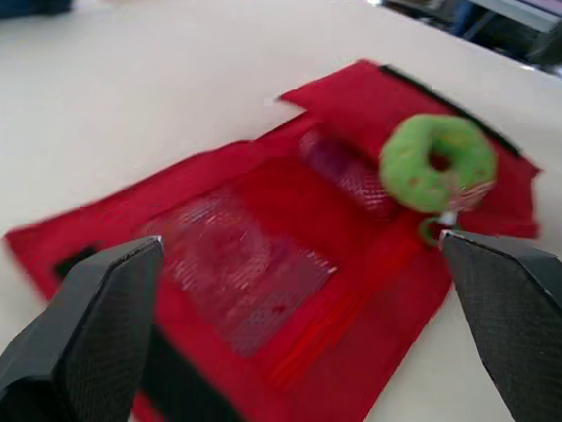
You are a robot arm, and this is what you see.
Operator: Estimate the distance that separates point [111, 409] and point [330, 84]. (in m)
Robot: 0.292 metres
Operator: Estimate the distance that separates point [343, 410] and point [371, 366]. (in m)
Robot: 0.029 metres
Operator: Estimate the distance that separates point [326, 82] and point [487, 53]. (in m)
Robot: 0.448 metres
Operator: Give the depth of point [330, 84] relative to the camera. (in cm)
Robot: 32.1 centimetres
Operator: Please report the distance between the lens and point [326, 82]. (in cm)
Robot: 32.2 centimetres
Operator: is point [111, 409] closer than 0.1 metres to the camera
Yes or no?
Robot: yes
